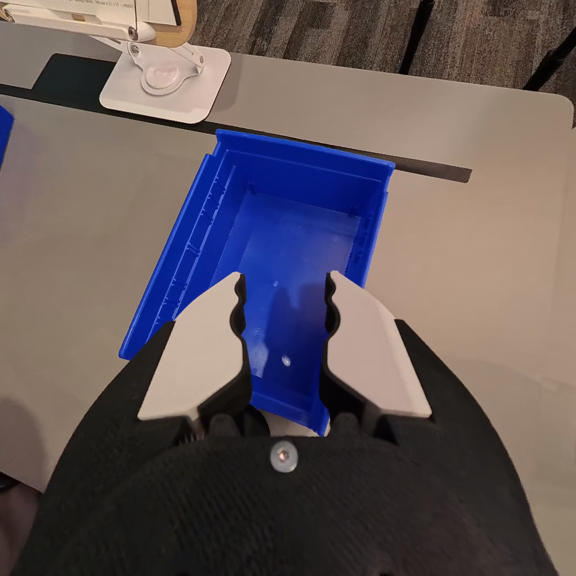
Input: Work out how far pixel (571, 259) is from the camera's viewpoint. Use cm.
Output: 31.5 cm.
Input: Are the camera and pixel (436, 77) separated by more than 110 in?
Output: Nope.
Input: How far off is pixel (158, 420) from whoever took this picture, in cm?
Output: 6.1 cm.
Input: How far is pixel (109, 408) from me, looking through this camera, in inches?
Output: 2.5 in.
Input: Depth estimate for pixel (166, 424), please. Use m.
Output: 0.060 m.
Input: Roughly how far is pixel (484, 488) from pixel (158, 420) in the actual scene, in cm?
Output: 7.4 cm.
